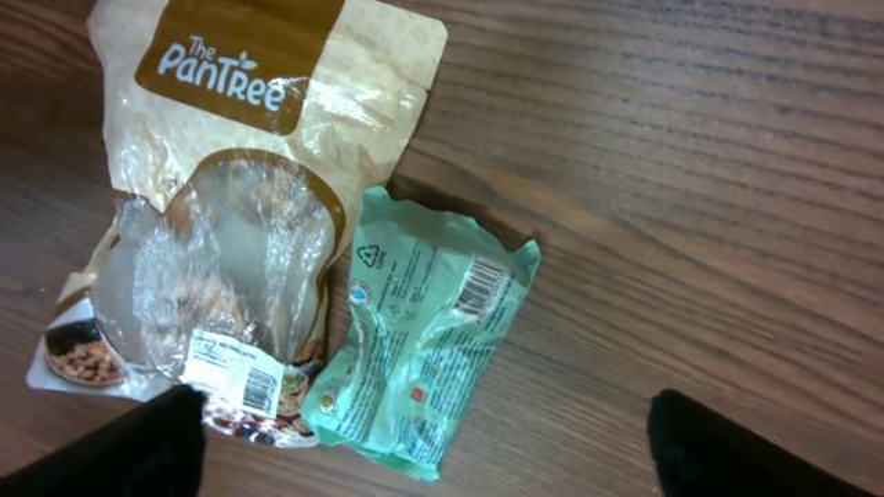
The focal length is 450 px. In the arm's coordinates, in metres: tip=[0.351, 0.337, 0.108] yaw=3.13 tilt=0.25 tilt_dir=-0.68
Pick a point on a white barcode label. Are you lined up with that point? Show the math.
White barcode label: at (260, 387)
Going straight down, the gripper lands at: (484, 273)
Error right in the image ≈ -0.109 m
Error up in the image ≈ -0.067 m
Image right, in the arm's axes = (cos(yaw), sin(yaw)) = (cos(3.13), sin(3.13)) = (-1.000, 0.012)
Image up, in the arm's axes = (-sin(yaw), cos(yaw)) = (-0.012, -1.000)
Move = error right × image right + error up × image up = -0.109 × (-1.000, 0.012) + (-0.067) × (-0.012, -1.000) = (0.110, 0.066) m
Target = tip + move = (0.351, 0.337) + (0.110, 0.066) = (0.461, 0.403) m
Length of the move = √(0.110² + 0.066²) = 0.128 m
Lined up (within 0.02 m)? 0.128 ≥ 0.02, so no
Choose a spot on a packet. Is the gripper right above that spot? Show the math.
Packet: at (421, 338)
Going straight down, the gripper lands at: (484, 273)
Error right in the image ≈ -0.027 m
Error up in the image ≈ -0.031 m
Image right, in the arm's axes = (cos(yaw), sin(yaw)) = (cos(3.13), sin(3.13)) = (-1.000, 0.012)
Image up, in the arm's axes = (-sin(yaw), cos(yaw)) = (-0.012, -1.000)
Move = error right × image right + error up × image up = -0.027 × (-1.000, 0.012) + (-0.031) × (-0.012, -1.000) = (0.027, 0.031) m
Target = tip + move = (0.351, 0.337) + (0.027, 0.031) = (0.378, 0.368) m
Length of the move = √(0.027² + 0.031²) = 0.041 m
Lined up (within 0.02 m)? 0.041 ≥ 0.02, so no
